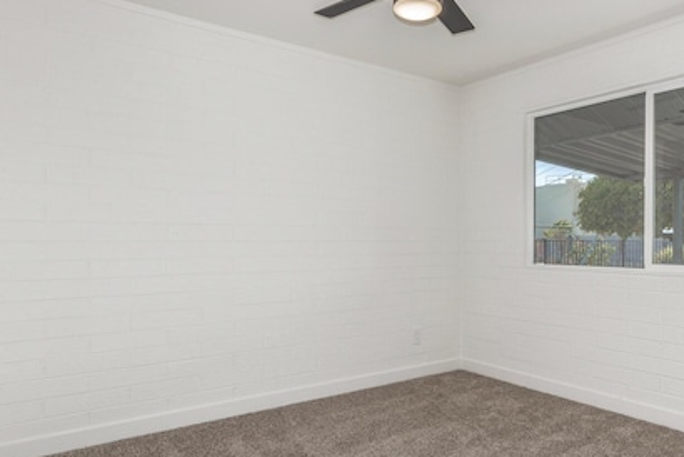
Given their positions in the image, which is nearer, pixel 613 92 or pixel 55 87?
pixel 55 87

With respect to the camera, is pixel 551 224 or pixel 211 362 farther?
pixel 551 224

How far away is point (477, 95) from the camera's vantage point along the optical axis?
480 cm

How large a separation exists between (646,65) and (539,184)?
1.19 metres

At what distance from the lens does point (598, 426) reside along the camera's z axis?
11.0ft

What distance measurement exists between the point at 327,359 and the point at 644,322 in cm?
229

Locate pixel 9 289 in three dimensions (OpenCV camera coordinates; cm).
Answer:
(-180, 33, 296)

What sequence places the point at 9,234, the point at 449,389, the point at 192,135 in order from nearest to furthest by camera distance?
the point at 9,234 → the point at 192,135 → the point at 449,389

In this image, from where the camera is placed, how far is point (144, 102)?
3.39m

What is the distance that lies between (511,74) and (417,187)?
4.07 ft

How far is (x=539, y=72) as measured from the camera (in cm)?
425

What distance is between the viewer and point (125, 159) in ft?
10.9

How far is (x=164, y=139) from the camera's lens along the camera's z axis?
11.3 feet

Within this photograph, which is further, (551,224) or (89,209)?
(551,224)

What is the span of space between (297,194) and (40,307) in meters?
1.81

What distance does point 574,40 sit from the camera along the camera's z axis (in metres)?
3.78

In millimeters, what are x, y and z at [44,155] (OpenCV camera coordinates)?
(-1673, -409, 3078)

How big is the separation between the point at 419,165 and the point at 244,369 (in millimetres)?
2290

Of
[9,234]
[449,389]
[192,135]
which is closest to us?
[9,234]

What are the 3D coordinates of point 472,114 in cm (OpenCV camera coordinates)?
(122, -105, 485)

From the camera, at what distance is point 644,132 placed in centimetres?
364

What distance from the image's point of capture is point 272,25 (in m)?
3.66

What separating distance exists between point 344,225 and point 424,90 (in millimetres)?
1489
